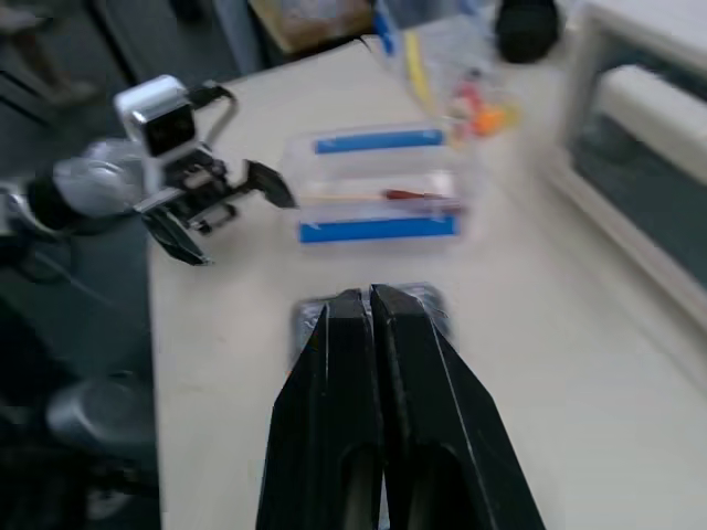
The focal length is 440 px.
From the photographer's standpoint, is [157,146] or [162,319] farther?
[162,319]

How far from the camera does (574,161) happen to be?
0.439 m

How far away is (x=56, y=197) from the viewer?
1.404 ft

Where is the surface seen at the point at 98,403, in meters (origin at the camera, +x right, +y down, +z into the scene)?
(-0.288, 0.161, 0.500)

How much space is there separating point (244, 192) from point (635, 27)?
0.347 m

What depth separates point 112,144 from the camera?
1.397 feet

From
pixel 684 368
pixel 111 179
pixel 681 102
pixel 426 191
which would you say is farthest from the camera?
pixel 426 191

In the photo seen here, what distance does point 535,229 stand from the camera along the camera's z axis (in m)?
0.459

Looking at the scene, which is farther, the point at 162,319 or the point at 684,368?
the point at 162,319

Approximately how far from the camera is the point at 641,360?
13.94 inches

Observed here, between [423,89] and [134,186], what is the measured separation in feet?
1.288

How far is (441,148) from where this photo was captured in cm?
50.2

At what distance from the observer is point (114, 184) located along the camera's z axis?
413 mm

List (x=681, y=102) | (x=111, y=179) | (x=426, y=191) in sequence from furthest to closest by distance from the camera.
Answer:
(x=426, y=191)
(x=111, y=179)
(x=681, y=102)

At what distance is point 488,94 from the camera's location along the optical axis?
1.961 feet

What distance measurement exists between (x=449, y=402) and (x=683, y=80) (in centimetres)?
34.6

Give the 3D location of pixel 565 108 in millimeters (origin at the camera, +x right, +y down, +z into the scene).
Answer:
(203, -146, 406)

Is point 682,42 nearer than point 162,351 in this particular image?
Yes

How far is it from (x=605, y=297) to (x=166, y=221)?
39.8cm

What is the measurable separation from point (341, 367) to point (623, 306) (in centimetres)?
40.6

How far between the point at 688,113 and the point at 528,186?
21.7cm

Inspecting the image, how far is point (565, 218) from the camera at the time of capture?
1.515ft

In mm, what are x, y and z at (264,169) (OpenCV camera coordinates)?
(-78, -89, 410)
